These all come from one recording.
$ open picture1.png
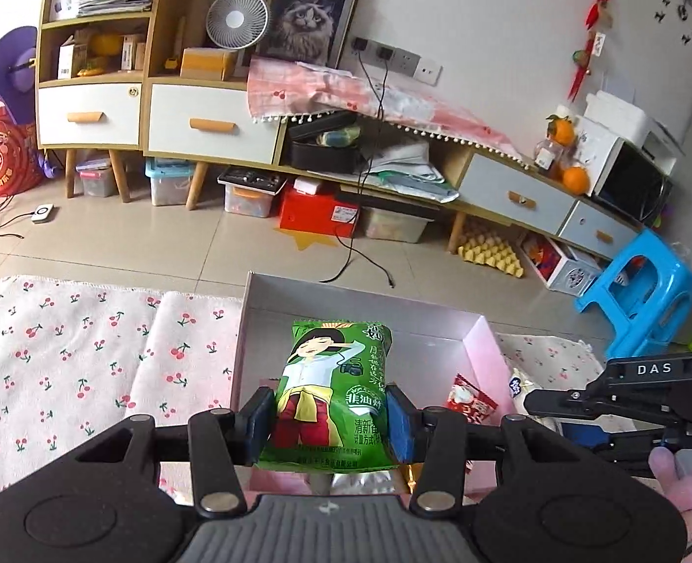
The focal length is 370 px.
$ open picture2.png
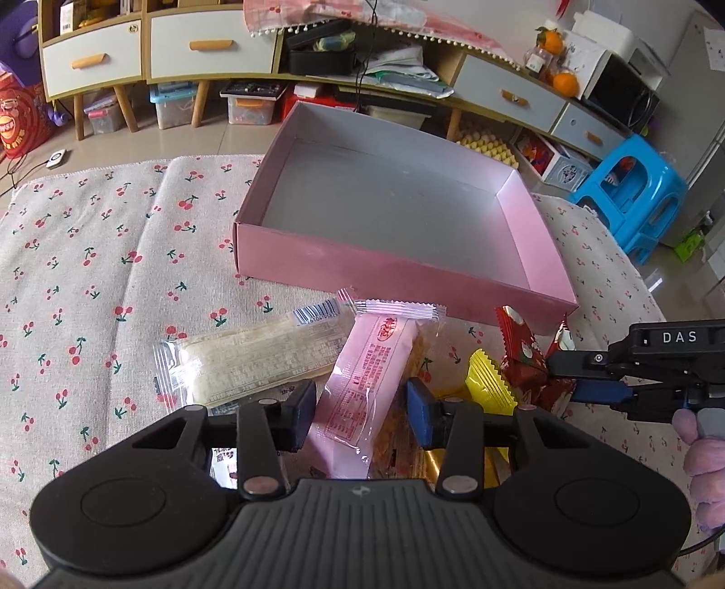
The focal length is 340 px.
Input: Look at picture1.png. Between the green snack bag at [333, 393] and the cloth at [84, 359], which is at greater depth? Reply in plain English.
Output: The cloth.
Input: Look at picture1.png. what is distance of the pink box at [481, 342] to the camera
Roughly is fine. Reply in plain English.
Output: 36 centimeters.
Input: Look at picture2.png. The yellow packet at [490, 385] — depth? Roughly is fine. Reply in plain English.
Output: Somewhere near 14 centimeters.
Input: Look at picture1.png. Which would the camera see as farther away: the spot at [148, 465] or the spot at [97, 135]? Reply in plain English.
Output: the spot at [97, 135]
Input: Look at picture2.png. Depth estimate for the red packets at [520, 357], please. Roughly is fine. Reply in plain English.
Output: Maybe 17 centimeters.
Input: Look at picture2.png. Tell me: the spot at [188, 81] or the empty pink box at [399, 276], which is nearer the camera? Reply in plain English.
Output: The empty pink box at [399, 276] is in front.
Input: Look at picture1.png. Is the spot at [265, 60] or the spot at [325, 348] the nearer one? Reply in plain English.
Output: The spot at [325, 348].
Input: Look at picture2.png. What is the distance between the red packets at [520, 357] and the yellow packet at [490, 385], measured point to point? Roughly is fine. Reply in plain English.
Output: That's roughly 4 centimeters.
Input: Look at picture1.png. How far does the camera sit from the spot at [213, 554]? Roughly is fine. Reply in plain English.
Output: 4 centimeters.
